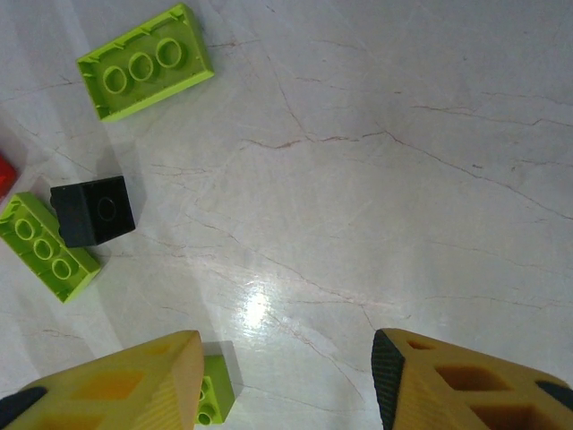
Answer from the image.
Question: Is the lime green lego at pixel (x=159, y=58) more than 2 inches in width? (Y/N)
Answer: N

